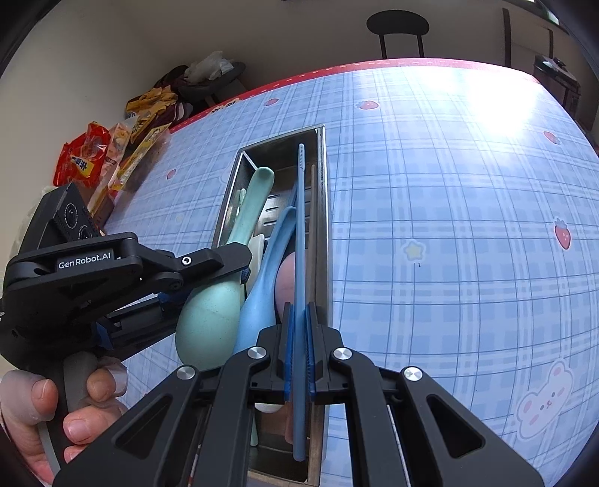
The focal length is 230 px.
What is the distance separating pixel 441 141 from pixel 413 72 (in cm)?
19.0

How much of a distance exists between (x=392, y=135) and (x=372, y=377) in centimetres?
23.4

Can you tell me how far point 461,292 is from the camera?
0.130 meters

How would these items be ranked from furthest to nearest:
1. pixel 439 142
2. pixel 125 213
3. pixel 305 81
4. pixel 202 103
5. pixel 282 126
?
pixel 202 103 → pixel 125 213 → pixel 305 81 → pixel 282 126 → pixel 439 142

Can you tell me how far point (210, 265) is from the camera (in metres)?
0.121

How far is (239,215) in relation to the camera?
15.8cm

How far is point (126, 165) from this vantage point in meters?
0.434

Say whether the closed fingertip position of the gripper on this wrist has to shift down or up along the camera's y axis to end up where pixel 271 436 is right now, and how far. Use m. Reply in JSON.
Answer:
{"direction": "down", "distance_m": 0.106}

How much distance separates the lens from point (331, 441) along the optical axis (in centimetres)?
11.7

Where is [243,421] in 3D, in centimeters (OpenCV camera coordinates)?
(-1.5, 4.6, 4.7)

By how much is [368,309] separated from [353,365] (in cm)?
8.7

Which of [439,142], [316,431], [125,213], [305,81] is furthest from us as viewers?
[125,213]

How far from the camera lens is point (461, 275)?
0.440 ft

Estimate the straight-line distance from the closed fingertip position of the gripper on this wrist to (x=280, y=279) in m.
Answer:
0.024

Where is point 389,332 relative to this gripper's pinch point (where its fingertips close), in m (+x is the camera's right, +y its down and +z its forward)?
(0.060, 0.020, 0.010)

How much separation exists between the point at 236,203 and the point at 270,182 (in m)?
0.051

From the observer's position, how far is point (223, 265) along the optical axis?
0.427ft

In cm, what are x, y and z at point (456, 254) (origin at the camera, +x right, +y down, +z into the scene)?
(11.7, 0.4, 14.1)

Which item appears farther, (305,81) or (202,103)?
(202,103)

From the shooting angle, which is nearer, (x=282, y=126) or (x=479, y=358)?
(x=479, y=358)

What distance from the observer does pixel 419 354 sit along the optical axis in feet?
0.410

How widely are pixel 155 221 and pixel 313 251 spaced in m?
0.297

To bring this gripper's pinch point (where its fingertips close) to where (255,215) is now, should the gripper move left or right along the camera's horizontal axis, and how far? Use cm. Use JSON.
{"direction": "left", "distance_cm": 3.1}

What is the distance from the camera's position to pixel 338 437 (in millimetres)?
117

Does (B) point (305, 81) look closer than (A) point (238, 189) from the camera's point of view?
No

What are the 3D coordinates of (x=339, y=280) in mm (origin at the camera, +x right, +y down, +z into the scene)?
(31, 23, 170)

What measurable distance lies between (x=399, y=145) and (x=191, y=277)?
22.0 centimetres
